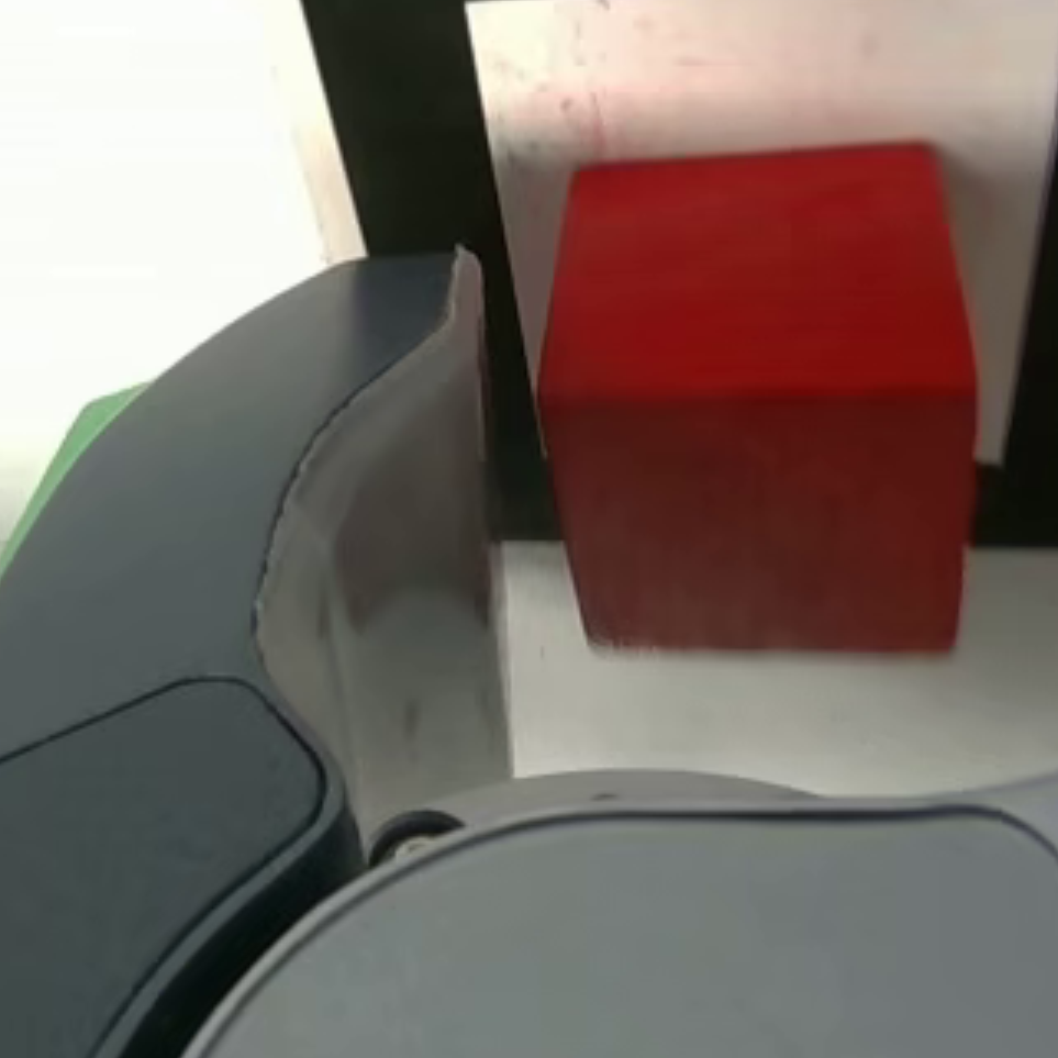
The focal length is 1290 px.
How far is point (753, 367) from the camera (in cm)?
12.0
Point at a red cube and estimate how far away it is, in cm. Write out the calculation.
Pixel: (756, 357)
Opposite edges: (538, 398), (973, 398)
Size in the image = 973 − 538 = 435 px
Actual size ≈ 3.9 cm
Depth = focal length × actual size / size in the image = 1290 × 3.9 / 435 = 11.6 cm
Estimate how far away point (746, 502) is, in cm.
12.4
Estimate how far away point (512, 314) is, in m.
0.167
